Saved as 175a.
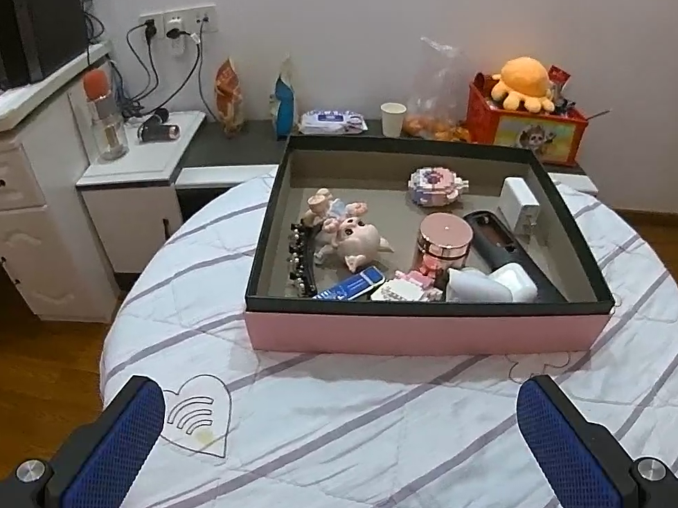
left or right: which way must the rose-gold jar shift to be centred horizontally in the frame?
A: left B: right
A
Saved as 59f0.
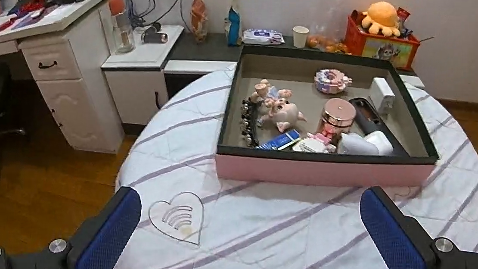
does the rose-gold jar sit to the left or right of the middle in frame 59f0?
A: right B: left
A
